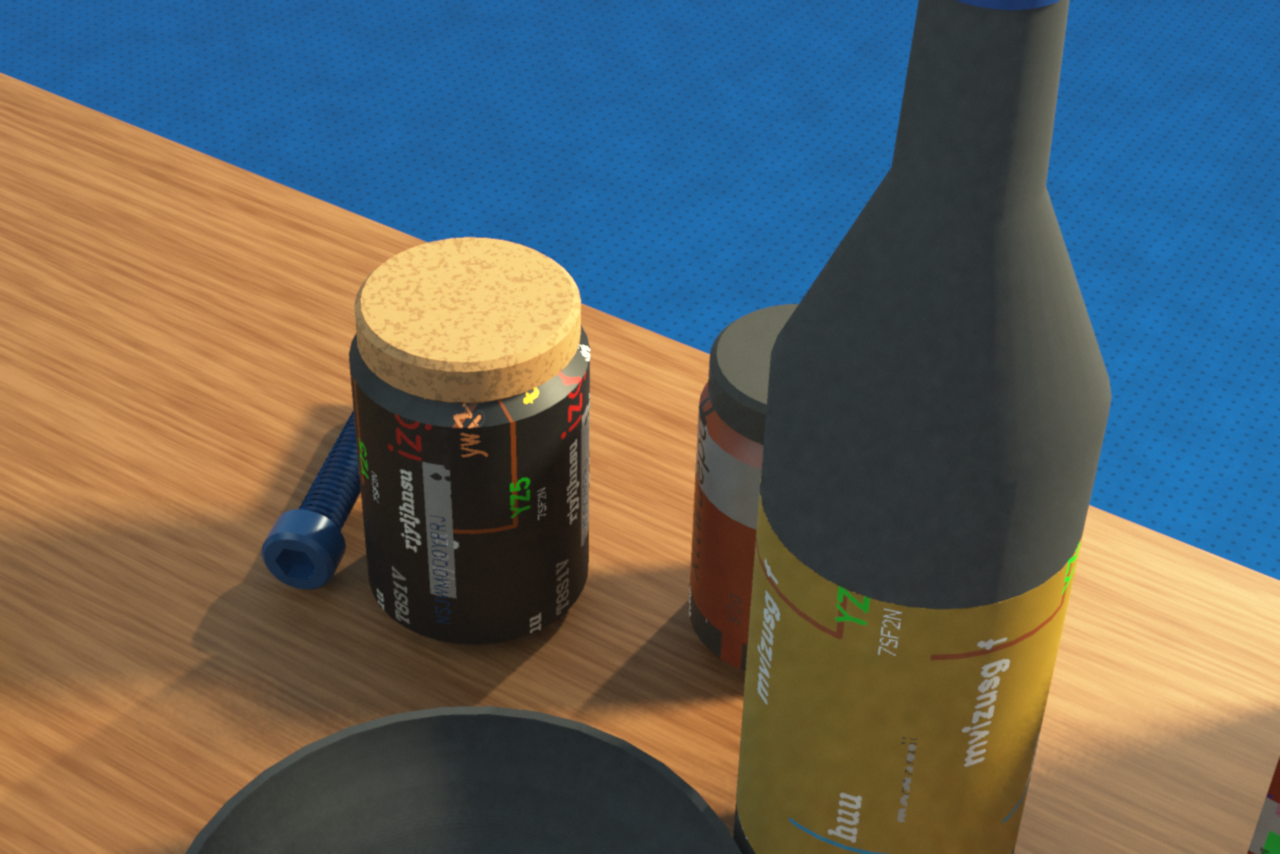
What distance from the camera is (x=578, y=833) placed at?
564 mm

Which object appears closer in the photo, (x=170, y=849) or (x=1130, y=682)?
(x=170, y=849)

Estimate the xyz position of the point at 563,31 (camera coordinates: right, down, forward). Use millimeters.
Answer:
(-108, -560, 2853)

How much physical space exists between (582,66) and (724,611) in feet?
7.32

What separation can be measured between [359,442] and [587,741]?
119 mm

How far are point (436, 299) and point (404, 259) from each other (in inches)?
0.91

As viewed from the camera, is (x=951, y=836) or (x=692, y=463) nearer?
(x=951, y=836)

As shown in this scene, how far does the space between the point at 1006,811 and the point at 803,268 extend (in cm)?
193.1

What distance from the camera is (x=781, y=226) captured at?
248.1 centimetres

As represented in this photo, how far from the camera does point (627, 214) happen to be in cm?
249.4

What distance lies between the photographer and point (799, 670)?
474mm

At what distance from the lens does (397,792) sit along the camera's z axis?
1.860 feet

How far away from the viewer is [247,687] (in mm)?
625

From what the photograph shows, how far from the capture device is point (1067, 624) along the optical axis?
654mm

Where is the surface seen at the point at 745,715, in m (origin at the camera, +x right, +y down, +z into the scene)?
(0.027, 0.074, 0.515)

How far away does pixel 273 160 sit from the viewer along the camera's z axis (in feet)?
8.44

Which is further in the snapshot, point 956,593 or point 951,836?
point 951,836
